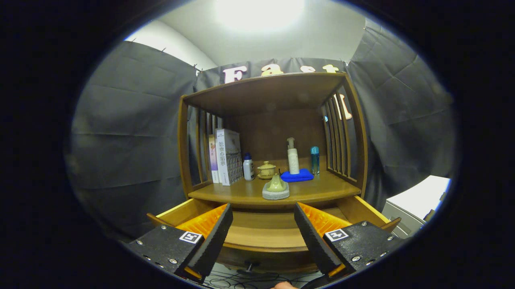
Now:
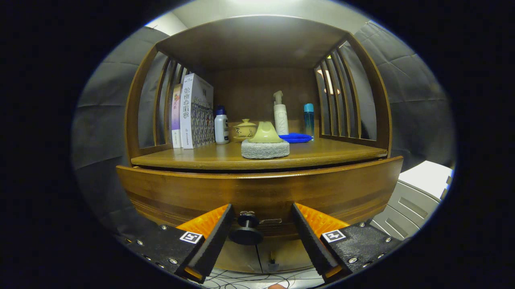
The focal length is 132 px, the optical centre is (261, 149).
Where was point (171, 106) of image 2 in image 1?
[209, 153]
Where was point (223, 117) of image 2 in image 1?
[249, 161]
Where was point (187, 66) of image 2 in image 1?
[214, 113]
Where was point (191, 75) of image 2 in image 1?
[222, 130]
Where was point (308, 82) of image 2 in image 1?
[316, 120]
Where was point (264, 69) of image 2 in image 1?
[279, 112]
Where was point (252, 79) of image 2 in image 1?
[269, 123]
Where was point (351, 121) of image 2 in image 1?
[344, 160]
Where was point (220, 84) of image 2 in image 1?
[244, 127]
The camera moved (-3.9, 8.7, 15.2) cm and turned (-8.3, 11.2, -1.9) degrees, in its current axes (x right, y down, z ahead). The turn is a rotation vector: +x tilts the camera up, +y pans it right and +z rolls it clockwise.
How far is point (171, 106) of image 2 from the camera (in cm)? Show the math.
Same point in image 1: (209, 153)
Lens distortion: too large to triangulate
Depth by eye: about 32.2 cm
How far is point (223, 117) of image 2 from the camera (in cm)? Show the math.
Same point in image 1: (249, 161)
Lens distortion: too large to triangulate
Depth by eye: about 37.8 cm
